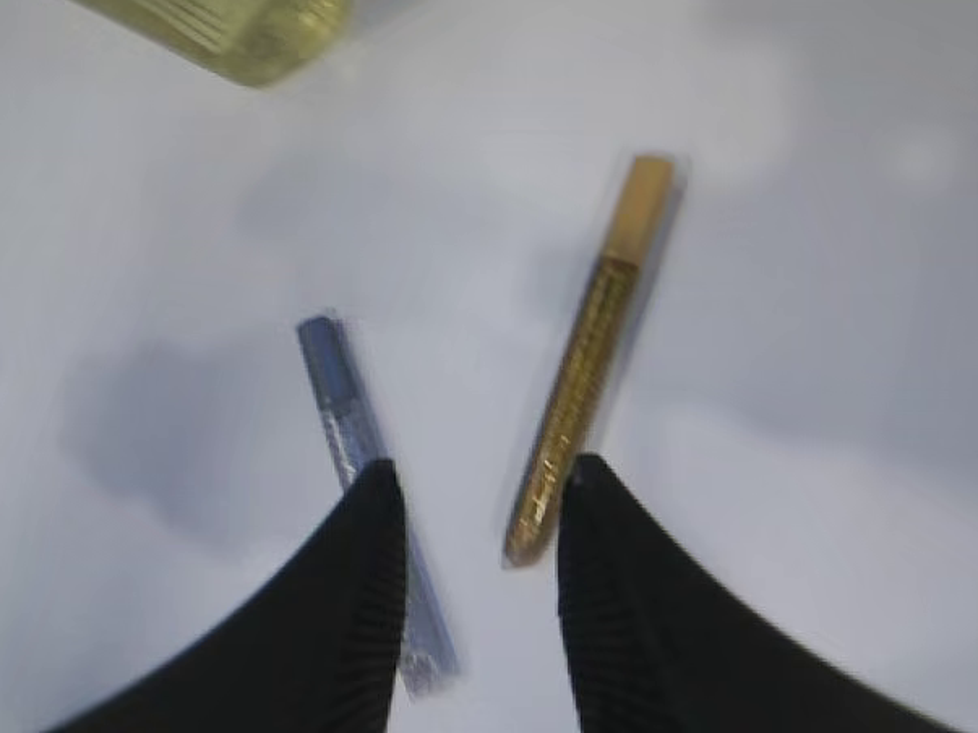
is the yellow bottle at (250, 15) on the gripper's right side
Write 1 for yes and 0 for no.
0
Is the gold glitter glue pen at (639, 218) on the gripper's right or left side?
right
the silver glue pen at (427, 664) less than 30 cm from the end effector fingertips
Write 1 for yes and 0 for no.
1
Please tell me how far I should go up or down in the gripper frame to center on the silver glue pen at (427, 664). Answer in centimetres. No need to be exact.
down by 13
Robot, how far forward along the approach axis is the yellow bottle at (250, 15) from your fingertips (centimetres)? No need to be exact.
20
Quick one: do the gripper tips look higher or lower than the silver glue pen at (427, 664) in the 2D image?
higher
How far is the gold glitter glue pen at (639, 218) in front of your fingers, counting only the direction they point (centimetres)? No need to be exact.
12
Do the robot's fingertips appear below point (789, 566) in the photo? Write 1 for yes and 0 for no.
0
